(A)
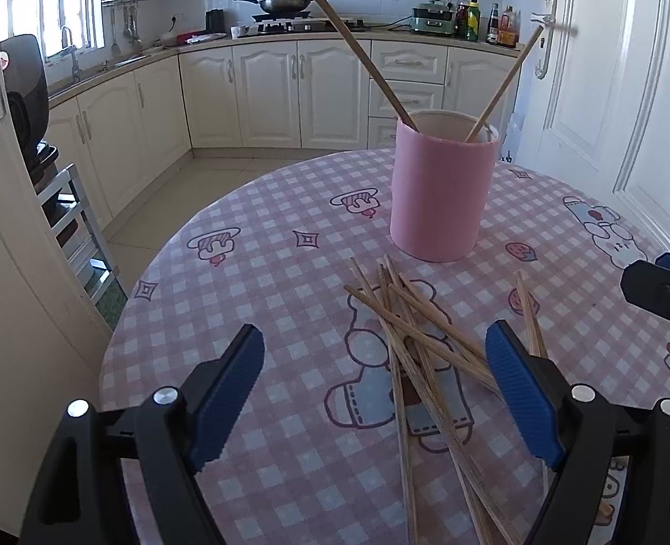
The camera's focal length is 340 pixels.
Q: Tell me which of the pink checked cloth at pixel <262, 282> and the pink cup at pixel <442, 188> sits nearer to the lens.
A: The pink cup
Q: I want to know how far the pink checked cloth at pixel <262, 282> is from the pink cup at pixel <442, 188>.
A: Approximately 6.1 inches
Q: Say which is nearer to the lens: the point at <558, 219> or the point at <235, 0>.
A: The point at <558, 219>
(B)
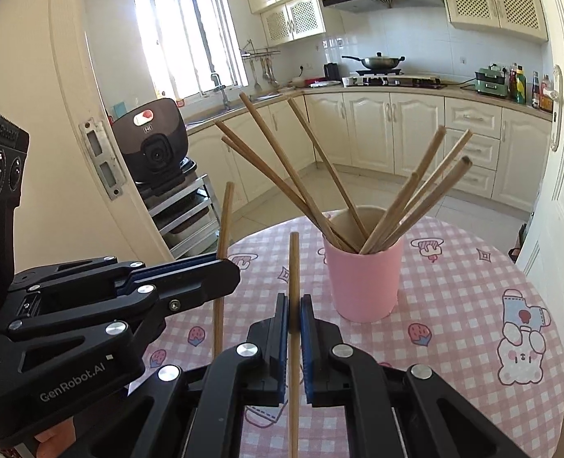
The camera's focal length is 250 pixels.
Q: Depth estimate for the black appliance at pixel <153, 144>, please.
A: Approximately 29.2 inches
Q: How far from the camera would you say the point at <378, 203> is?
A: Approximately 66.2 inches
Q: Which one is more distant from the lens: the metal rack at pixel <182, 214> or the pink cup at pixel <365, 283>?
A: The metal rack
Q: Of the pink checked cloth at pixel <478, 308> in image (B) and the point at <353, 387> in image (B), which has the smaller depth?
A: The point at <353, 387> in image (B)
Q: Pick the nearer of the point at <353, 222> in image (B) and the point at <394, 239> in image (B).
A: The point at <394, 239> in image (B)
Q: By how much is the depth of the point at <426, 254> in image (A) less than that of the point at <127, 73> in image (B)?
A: 43.5 inches
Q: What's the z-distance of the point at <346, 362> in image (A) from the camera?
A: Approximately 8.3 inches
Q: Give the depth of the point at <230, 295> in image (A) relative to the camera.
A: Approximately 10.1 inches
